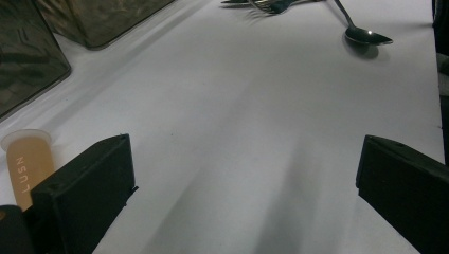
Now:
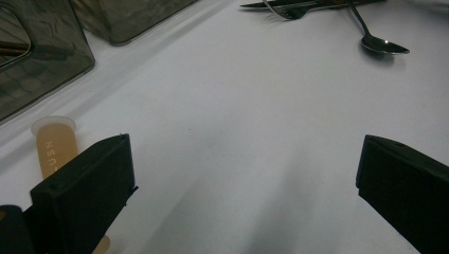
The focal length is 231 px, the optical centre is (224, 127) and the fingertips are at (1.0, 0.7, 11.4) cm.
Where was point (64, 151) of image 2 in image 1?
[38, 167]
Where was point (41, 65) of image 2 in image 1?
[12, 75]
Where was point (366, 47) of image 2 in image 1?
[351, 38]
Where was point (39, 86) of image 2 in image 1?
[11, 97]
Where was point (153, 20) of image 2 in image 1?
[131, 22]
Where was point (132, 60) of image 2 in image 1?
[110, 65]
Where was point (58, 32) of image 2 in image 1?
[28, 38]
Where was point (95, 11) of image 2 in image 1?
[67, 14]
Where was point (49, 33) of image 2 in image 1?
[18, 40]
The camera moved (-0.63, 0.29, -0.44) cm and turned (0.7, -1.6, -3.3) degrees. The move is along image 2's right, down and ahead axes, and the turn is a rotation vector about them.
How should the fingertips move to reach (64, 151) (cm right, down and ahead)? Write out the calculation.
Match in image 1: (38, 167)
Lens distortion: small
Corrected for the turn = (38, 167) rotated by (-0.7, 1.6, 3.3) degrees = (46, 159)
Shift in x = 46 - 64 = -18 px
Pixels from centre = 46 - 224 = -178 px
Depth = (focal length × move right - pixels from centre × move ahead) / shift = (231 × (-0.63) - (-178) × (-0.44)) / (-18) = (-145.53 - 78.32) / (-18) = -223.85 / (-18) = 12.4 cm
Right of the camera = (x - centre x) × depth / focal length = (64 - 224) × 12.4 / 231 = -8.6 cm
Down from the camera = (y - centre y) × depth / focal length = (151 - 127) × 12.4 / 231 = 1.3 cm
Offset = (right, down, depth) - fingertips = (-8.6, 1.3, 12.4) - (1.0, 0.7, 11.4) = (-9.6, 0.6, 1.0) cm
Is that point where the fingertips would close? no
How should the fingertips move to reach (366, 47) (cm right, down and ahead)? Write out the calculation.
Match in image 1: (351, 38)
Lens distortion: small
Corrected for the turn = (351, 38) rotated by (-0.7, 1.6, 3.3) degrees = (364, 48)
Shift in x = 364 - 366 = -2 px, too small to triangulate
Estimated depth ≈ 22.1 cm
Right of the camera ≈ 13.8 cm
Down from the camera ≈ -7.8 cm
Offset = (right, down, depth) - fingertips = (13.8, -7.8, 22.1) - (1.0, 0.7, 11.4) = (12.8, -8.5, 10.7) cm
Is that point where the fingertips would close? no
